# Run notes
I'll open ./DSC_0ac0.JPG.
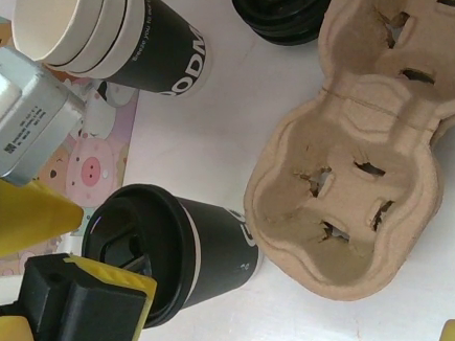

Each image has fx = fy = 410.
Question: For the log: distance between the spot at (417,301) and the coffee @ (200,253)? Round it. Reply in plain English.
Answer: distance from the spot at (417,301) to the coffee @ (200,253) is roughly 0.14 metres

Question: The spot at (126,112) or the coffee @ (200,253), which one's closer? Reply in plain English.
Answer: The nearer to the camera, of the coffee @ (200,253) and the spot at (126,112), is the coffee @ (200,253).

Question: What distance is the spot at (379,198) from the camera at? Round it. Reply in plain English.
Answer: From the look of it, the spot at (379,198) is 0.26 metres from the camera.

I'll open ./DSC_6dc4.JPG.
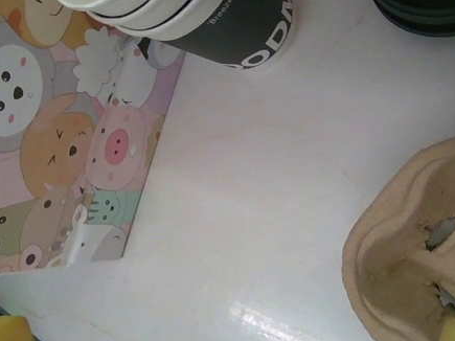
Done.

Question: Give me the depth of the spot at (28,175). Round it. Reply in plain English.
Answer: The depth of the spot at (28,175) is 0.26 metres.

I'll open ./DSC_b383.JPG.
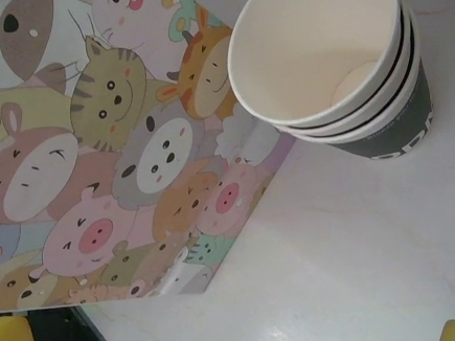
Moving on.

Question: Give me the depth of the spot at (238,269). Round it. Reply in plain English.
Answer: The estimated depth of the spot at (238,269) from the camera is 0.37 metres.

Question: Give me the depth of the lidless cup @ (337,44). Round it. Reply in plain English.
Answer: From the look of it, the lidless cup @ (337,44) is 0.25 metres from the camera.

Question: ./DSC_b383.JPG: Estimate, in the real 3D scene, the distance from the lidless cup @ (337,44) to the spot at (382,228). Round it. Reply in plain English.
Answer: The distance of the lidless cup @ (337,44) from the spot at (382,228) is about 0.13 metres.

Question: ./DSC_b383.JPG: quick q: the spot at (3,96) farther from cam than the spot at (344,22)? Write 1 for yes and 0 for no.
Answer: 0

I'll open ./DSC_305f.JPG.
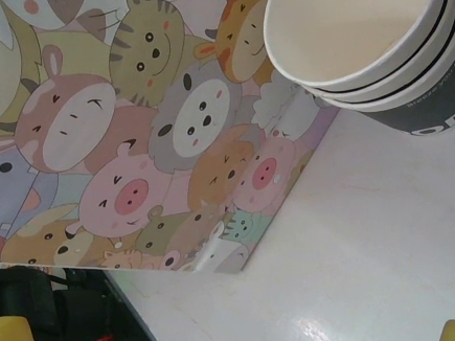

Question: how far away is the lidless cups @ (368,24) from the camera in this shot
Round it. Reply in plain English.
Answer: The lidless cups @ (368,24) are at a depth of 0.24 metres.

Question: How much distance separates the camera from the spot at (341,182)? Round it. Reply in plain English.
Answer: The image puts the spot at (341,182) at a depth of 0.33 metres.

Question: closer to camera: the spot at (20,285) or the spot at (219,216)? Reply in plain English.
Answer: Of the spot at (219,216) and the spot at (20,285), the one nearer the lens is the spot at (219,216).

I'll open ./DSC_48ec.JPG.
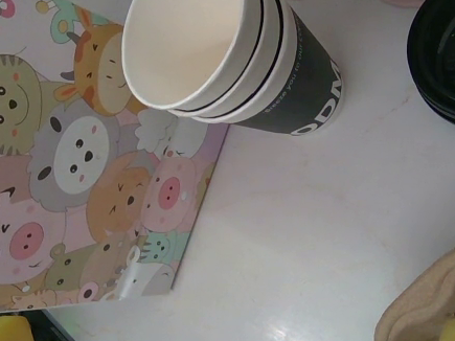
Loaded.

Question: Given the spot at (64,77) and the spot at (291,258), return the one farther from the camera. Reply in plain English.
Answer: Of the spot at (64,77) and the spot at (291,258), the more remote from the camera is the spot at (291,258).

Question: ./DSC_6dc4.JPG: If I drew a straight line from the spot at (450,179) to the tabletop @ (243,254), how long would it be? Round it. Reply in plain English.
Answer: The real-world distance between the spot at (450,179) and the tabletop @ (243,254) is approximately 0.15 metres.

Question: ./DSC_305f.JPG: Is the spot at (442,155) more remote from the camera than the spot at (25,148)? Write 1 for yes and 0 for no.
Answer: 1

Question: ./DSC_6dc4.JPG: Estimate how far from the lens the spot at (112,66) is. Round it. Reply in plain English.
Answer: The spot at (112,66) lies at roughly 0.29 metres from the camera.

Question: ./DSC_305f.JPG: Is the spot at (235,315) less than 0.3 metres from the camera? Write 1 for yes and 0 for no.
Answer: 0

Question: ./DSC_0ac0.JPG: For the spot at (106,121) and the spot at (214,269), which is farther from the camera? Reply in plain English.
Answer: Depth comparison of the spot at (106,121) and the spot at (214,269): the farther is the spot at (106,121).

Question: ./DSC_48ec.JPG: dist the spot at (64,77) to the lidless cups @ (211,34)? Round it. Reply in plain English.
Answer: The lidless cups @ (211,34) lie at a distance from the spot at (64,77) of about 0.09 metres.

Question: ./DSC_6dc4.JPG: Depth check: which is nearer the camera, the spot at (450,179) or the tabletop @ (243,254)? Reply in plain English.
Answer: Out of the spot at (450,179) and the tabletop @ (243,254), closest to the camera is the spot at (450,179).

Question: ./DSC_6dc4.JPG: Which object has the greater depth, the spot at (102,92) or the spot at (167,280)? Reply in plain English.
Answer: Checking the spot at (102,92) against the spot at (167,280), the farther from the camera turns out to be the spot at (167,280).

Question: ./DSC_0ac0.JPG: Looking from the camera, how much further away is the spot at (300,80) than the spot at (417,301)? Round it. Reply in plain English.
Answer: Taking the spot at (417,301) as the reference, the spot at (300,80) is farther away by 0.07 metres.

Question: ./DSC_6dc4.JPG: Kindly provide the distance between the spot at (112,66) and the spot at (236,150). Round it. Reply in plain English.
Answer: Between the spot at (112,66) and the spot at (236,150), the distance is 0.10 metres.

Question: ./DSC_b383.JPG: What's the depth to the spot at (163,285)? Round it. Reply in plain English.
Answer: The spot at (163,285) has a depth from the camera of 0.33 metres.

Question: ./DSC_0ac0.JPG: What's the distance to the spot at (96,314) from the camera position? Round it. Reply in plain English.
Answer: Relative to the camera, the spot at (96,314) sits at a depth of 0.15 metres.

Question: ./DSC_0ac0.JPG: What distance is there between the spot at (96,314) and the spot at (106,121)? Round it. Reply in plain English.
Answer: Straight-line distance, the spot at (96,314) to the spot at (106,121): 0.28 metres.

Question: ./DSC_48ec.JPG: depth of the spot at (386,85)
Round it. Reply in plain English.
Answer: The spot at (386,85) lies at roughly 0.29 metres from the camera.

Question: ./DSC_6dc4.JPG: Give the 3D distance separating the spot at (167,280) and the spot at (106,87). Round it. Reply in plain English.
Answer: Straight-line distance, the spot at (167,280) to the spot at (106,87): 0.16 metres.

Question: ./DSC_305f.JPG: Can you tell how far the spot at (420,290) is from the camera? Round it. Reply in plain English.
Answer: The spot at (420,290) lies at roughly 0.27 metres from the camera.

